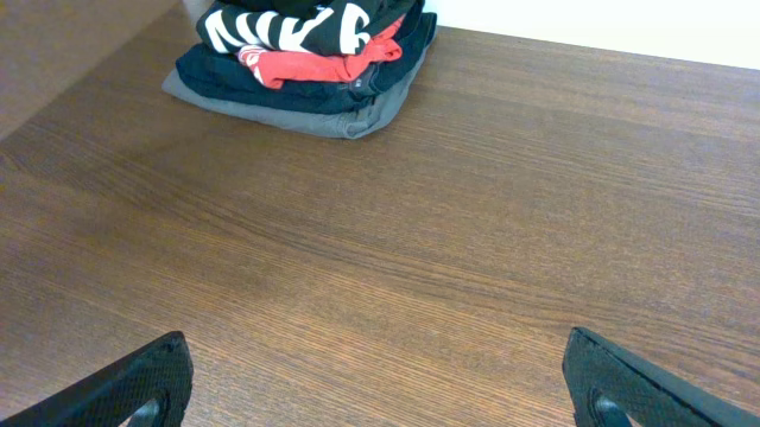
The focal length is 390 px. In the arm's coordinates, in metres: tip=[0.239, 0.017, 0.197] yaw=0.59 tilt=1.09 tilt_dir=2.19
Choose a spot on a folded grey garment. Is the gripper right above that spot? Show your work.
Folded grey garment: at (346, 118)
Spot straight below the gripper: below the image
Gap right in the image ≈ -0.048 m
Gap up in the image ≈ 0.300 m
Image right, in the arm's axes = (cos(yaw), sin(yaw)) = (cos(0.59), sin(0.59)) = (0.831, 0.556)
Image up, in the arm's axes = (-sin(yaw), cos(yaw)) = (-0.556, 0.831)
Move = gap right × image right + gap up × image up = -0.048 × (0.831, 0.556) + 0.300 × (-0.556, 0.831) = (-0.207, 0.223) m
Target = tip + move = (0.239, 0.017) + (-0.207, 0.223) = (0.032, 0.240) m
Length of the move = √((-0.207)² + 0.223²) = 0.304 m
Lined up (within 0.02 m)? 0.304 ≥ 0.02, so no
